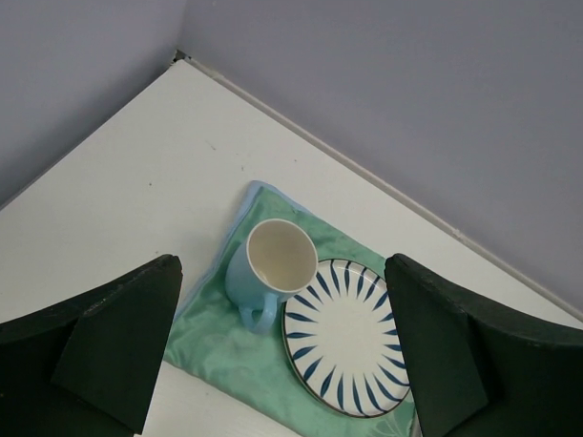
Prompt: distance between the surface at (26, 323) and the plate seen at (347, 334)? (in cm)
Response: 43.7 cm.

Prompt: Compared with the plate seen at (347, 334), is the surface at (199, 359) farther from the camera? True or false?
Response: False.

Prompt: Tell me the distance from the camera to the surface at (71, 405). (in cm)
Response: 7.8 cm.

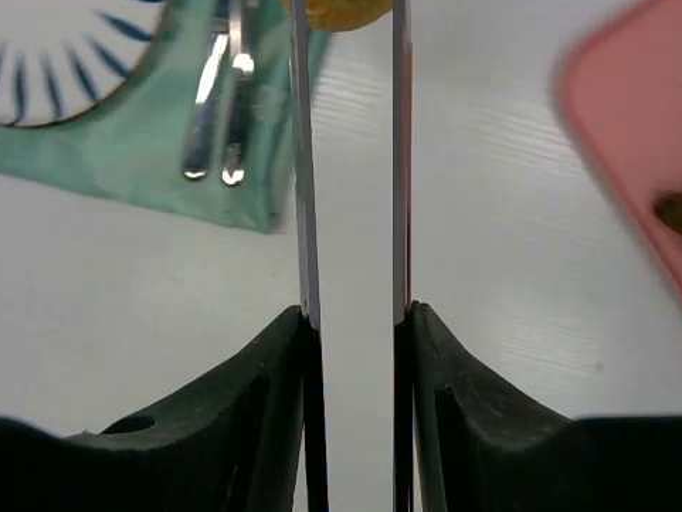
Prompt: distance between the surface at (539, 251) and the surface at (660, 196)? (in cm)
Response: 7.3 cm.

Prompt: Tell me the distance from the camera to the surface at (574, 356). (in cm)
Response: 33.6 cm.

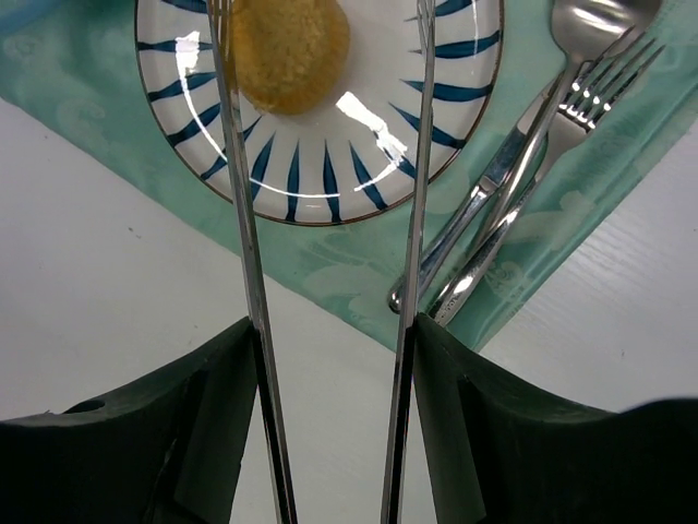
Prompt: distance between the blue-striped plate seen at (328, 175) and the surface at (678, 326)? (in cm)
Response: 22.8 cm.

Prompt: Tell me the distance from the camera to the blue-striped plate seen at (328, 175). (in cm)
Response: 25.7 cm.

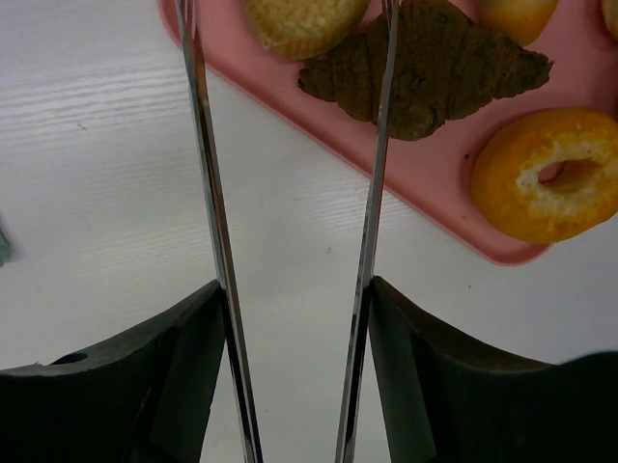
Prompt: distance between the surface at (214, 449) and the bread seen at (301, 21)? (in cm)
Response: 34.8 cm.

Prompt: Tell me the distance from the camera to the surface at (214, 449). (in cm)
Response: 34.2 cm.

